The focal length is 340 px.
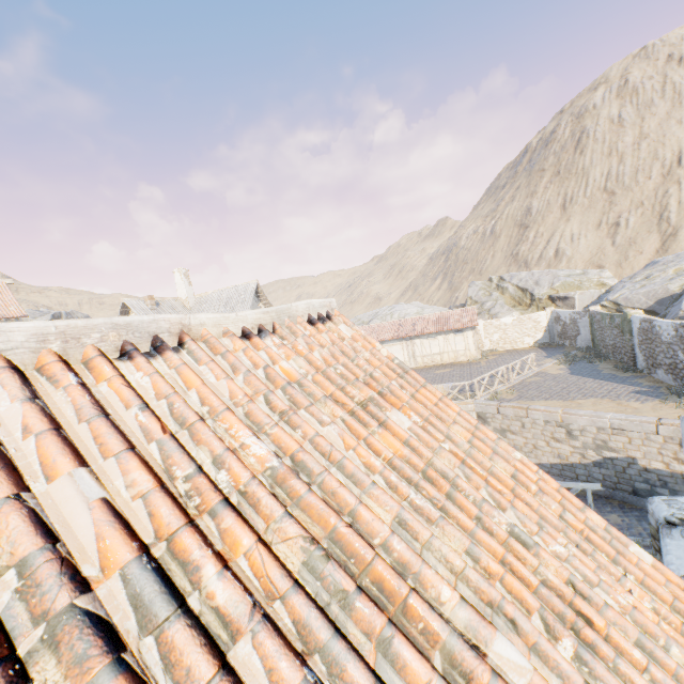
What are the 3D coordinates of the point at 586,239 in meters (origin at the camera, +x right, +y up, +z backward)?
(35.81, 14.97, -50.16)

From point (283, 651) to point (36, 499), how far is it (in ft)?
3.32

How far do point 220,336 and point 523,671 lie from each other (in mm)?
2543

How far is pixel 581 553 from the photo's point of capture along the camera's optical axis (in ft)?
8.25

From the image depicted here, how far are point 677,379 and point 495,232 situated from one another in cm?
6151

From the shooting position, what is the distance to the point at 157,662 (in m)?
1.04

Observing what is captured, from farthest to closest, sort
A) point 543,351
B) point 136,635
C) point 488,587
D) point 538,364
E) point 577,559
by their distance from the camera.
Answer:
point 543,351
point 538,364
point 577,559
point 488,587
point 136,635

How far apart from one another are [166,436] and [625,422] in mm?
16300

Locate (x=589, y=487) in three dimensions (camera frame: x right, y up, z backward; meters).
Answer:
(5.44, -3.21, -7.52)

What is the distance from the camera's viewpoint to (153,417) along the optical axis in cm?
167

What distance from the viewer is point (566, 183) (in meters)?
61.1

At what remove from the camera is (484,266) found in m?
65.2

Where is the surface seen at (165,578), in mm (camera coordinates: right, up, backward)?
(-614, -821, -1187)

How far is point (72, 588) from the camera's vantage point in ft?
3.41

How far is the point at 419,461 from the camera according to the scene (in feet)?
7.95

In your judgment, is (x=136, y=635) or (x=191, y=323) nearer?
(x=136, y=635)

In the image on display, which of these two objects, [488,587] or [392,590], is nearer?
[392,590]

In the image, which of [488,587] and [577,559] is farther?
[577,559]

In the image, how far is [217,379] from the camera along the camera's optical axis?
2146 mm

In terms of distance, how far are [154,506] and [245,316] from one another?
5.67ft

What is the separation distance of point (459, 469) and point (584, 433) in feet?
49.1

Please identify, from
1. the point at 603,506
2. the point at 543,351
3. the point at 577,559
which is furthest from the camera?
the point at 543,351

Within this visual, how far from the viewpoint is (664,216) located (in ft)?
141
